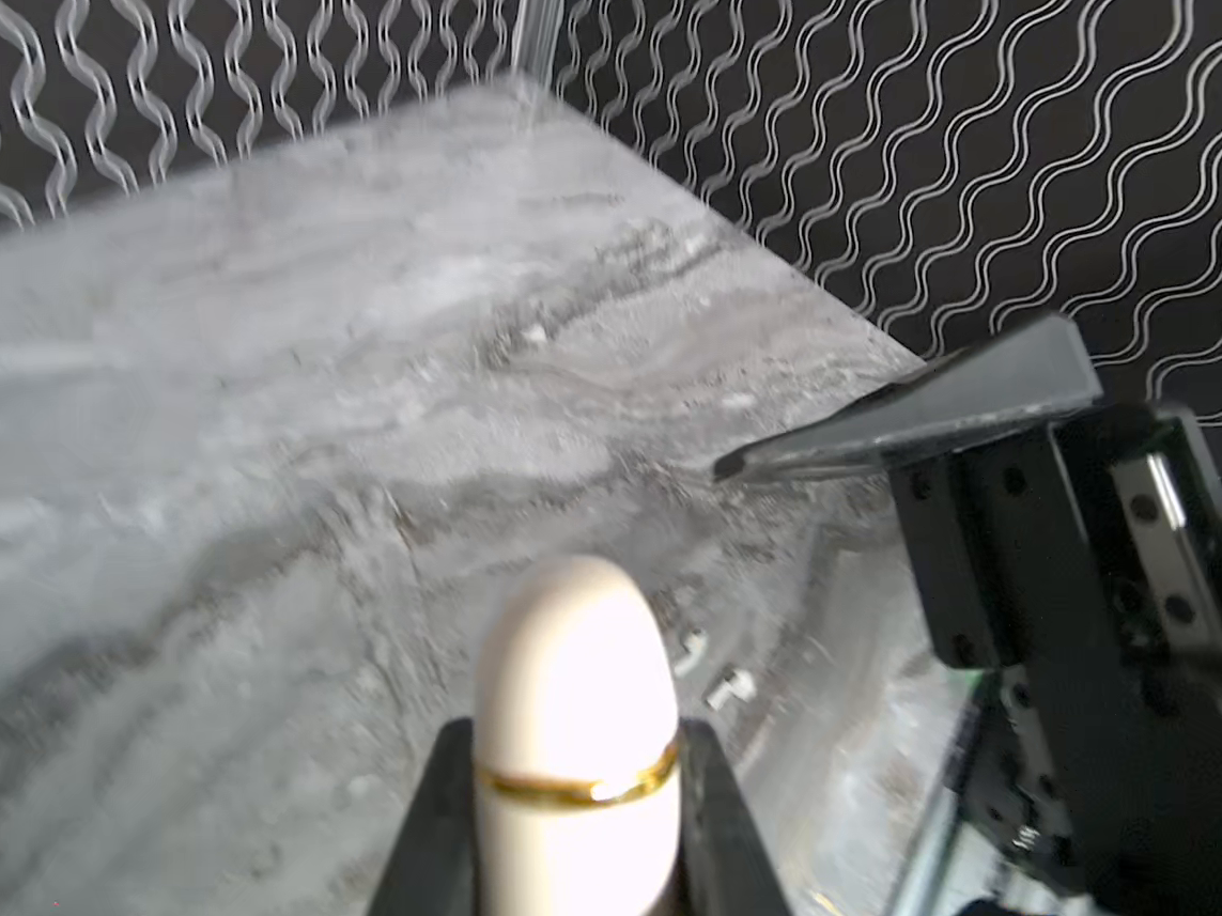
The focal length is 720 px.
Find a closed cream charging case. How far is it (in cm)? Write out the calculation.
Pixel: (581, 646)
Edges: (474, 801), (680, 796)
Apparent size = sqrt((680 - 474)**2 + (801 - 796)**2) = 206 px
True size ~ 2.0 cm
Distance = focal length * true size / apparent size = 720 * 2.0 / 206 = 7.0 cm
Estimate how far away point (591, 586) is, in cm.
7.9
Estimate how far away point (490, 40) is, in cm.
86.8
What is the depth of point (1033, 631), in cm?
17.2
